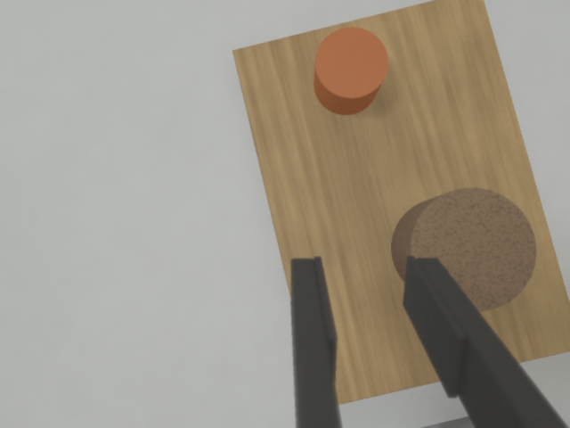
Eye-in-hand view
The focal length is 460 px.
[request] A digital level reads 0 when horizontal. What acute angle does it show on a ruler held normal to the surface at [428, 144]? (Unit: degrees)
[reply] approx. 90°
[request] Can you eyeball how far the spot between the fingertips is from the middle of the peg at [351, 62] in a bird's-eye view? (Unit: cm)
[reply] approx. 9 cm
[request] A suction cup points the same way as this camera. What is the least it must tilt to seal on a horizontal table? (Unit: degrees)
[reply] approx. 5°
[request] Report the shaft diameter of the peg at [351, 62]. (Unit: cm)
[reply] approx. 3 cm
